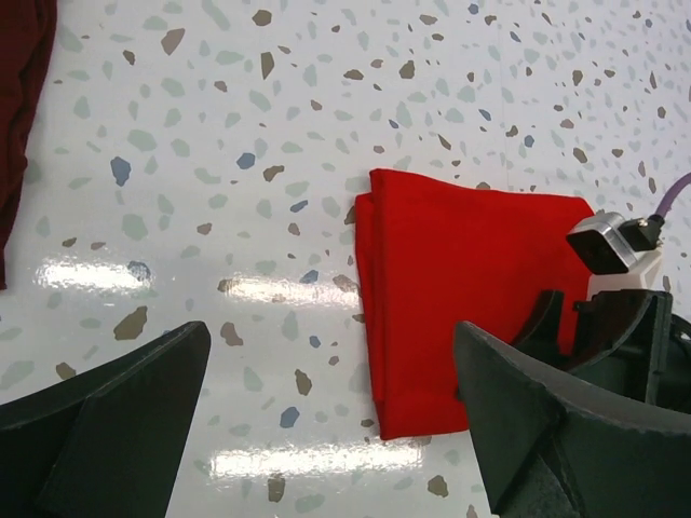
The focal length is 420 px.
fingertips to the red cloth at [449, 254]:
218 millimetres.
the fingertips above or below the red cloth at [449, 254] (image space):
Below.
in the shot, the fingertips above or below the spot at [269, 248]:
Below.
